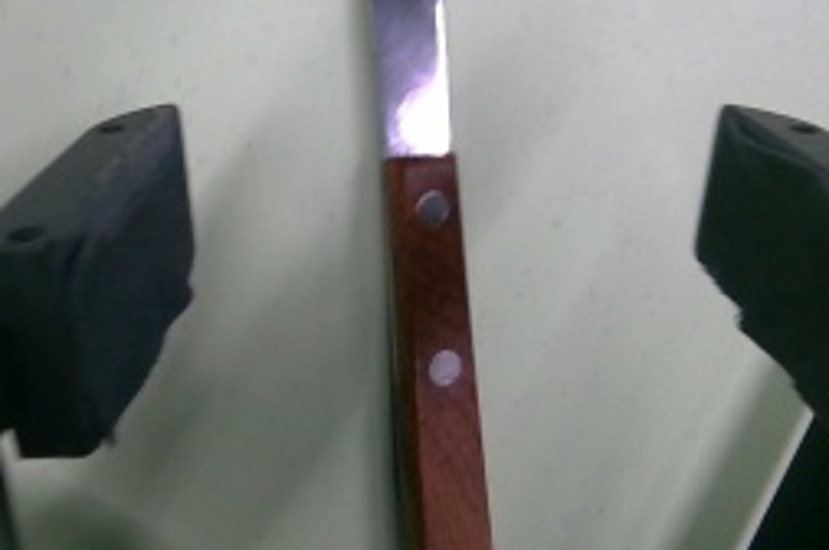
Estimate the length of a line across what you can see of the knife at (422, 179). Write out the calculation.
Real size: about 1.3 cm
Opposite edges: (384, 183), (456, 176)
Size in pixels = sqrt((456 - 384)^2 + (183 - 176)^2) = 72 px
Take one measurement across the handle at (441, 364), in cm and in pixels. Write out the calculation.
Real size: about 1.4 cm
Opposite edges: (395, 369), (474, 361)
Size in pixels = sqrt((474 - 395)^2 + (369 - 361)^2) = 79 px
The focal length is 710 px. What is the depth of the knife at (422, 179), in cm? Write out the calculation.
Distance from the camera = focal length * real size / size in pixels = 710 * 1.3 / 72 = 12.8 cm
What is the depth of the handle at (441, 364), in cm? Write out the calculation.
Distance from the camera = focal length * real size / size in pixels = 710 * 1.4 / 79 = 12.6 cm
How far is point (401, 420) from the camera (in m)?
0.126
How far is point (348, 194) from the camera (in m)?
0.129
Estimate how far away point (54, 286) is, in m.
0.066
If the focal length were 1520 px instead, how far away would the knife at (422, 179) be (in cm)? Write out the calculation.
Distance from the camera = focal length * real size / size in pixels = 1520 * 1.3 / 72 = 27.4 cm
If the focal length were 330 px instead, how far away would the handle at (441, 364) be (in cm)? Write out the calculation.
Distance from the camera = focal length * real size / size in pixels = 330 * 1.4 / 79 = 5.8 cm
